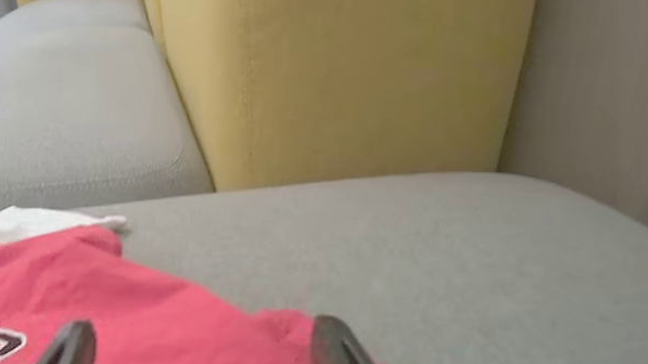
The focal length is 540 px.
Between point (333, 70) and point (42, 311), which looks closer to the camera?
point (42, 311)

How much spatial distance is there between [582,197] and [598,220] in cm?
5.6

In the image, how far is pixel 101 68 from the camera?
3.103ft

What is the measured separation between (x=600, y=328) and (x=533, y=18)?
1.328ft

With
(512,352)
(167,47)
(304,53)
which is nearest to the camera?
(512,352)

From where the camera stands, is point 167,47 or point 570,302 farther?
point 167,47

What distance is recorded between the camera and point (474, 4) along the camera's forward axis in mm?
570

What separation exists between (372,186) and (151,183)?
26.0 cm

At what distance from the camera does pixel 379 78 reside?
1.853 feet

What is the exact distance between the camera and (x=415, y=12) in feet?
1.809

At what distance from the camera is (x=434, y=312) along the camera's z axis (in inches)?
11.46

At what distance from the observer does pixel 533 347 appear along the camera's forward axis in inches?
10.76

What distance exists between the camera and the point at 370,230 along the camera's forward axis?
1.234 feet

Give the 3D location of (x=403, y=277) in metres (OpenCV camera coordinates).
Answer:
(0.045, 0.055, 0.320)

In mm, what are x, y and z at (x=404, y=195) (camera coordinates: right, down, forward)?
(60, 12, 450)

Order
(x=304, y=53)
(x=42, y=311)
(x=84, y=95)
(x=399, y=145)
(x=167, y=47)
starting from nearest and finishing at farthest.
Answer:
(x=42, y=311) → (x=304, y=53) → (x=399, y=145) → (x=84, y=95) → (x=167, y=47)

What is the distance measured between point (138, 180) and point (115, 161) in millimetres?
35

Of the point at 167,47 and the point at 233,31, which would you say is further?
the point at 167,47

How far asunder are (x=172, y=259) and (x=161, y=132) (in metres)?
0.390

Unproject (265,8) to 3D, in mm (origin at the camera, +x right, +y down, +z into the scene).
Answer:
(-55, -154, 519)

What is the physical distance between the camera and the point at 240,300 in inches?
11.15

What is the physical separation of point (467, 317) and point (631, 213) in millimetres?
314

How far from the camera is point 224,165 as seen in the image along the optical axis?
0.622m
